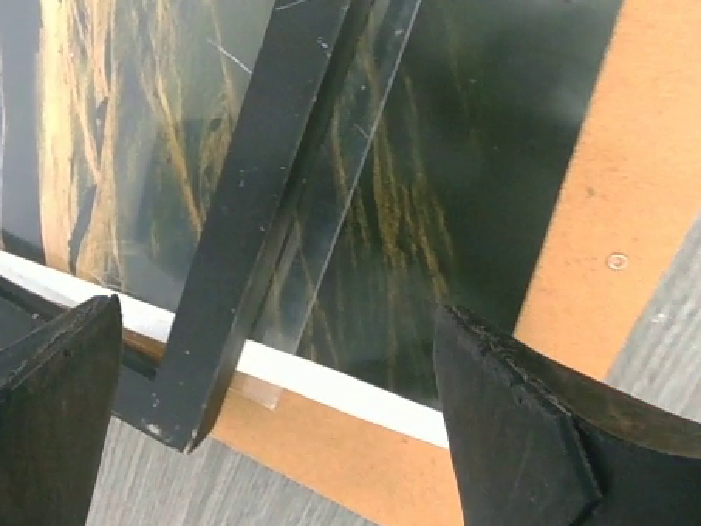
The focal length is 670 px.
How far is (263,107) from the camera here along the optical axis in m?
0.19

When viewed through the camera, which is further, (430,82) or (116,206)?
(116,206)

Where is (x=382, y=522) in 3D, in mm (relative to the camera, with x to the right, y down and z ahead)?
(11, 90, 237)

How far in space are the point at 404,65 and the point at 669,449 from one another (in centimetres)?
14.6

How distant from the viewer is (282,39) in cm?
18.1

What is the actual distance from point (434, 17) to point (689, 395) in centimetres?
13.2

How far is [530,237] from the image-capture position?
7.87 inches

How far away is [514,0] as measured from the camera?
0.18m

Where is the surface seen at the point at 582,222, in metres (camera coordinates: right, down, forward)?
(0.065, -0.012, 0.196)

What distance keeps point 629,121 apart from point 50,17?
7.35 inches

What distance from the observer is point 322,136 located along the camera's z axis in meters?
0.20

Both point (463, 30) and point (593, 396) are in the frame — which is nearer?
point (593, 396)

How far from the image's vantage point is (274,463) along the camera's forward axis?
0.24 m

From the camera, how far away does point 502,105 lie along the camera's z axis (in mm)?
192

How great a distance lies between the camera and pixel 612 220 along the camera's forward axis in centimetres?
19.4

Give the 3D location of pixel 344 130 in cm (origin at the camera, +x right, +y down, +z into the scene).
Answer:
(-0.2, -4.0, 20.3)

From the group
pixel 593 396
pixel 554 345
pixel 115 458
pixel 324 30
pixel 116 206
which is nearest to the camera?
pixel 593 396

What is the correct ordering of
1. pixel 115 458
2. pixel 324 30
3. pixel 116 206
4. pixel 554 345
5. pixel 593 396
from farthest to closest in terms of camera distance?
pixel 115 458 > pixel 116 206 > pixel 554 345 > pixel 324 30 > pixel 593 396

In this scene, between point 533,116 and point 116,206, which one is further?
point 116,206

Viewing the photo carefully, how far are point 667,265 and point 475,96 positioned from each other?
0.07 metres

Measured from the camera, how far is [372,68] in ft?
0.65

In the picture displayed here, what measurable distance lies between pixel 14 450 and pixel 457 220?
0.471ft
